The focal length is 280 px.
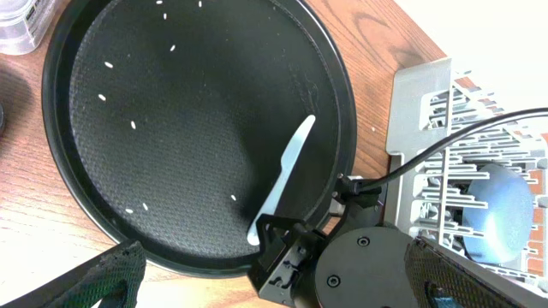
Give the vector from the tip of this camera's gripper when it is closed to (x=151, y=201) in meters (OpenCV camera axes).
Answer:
(-0.120, 0.012, 0.174)

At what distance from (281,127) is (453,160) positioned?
413mm

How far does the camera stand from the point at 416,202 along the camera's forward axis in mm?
417

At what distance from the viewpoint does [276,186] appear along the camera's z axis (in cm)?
35.0

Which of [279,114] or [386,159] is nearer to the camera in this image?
[279,114]

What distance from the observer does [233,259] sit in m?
0.311

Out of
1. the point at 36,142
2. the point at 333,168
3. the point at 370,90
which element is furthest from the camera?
the point at 370,90

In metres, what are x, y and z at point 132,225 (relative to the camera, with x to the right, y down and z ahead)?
(-0.135, 0.066, 0.259)

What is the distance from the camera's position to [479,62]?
0.628 meters

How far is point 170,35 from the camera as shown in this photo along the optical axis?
0.289 metres

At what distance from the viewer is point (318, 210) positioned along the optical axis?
0.383 metres

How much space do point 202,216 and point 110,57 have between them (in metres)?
0.179

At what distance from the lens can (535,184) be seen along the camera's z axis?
2.214 ft

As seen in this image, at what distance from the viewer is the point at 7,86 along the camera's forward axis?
0.720ft

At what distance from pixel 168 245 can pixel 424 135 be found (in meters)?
0.398

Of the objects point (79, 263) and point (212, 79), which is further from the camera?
point (212, 79)

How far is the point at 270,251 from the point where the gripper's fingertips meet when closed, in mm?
139

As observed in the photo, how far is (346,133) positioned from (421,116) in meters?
0.139

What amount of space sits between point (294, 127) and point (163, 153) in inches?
6.70

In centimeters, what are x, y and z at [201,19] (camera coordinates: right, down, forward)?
(-8.3, -15.2, 30.9)

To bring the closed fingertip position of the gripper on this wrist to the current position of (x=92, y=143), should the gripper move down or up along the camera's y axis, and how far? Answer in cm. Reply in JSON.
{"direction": "up", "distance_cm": 4.4}

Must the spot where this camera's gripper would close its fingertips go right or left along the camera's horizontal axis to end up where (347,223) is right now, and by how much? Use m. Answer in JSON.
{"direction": "right", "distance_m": 0.059}

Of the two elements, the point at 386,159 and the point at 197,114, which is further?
the point at 386,159

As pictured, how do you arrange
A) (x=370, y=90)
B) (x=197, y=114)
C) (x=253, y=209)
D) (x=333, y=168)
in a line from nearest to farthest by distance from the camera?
(x=197, y=114) → (x=253, y=209) → (x=333, y=168) → (x=370, y=90)

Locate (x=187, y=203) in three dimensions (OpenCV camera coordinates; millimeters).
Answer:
(-92, 50, 288)

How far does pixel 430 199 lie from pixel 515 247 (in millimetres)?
282

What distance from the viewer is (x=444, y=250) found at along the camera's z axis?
79 millimetres
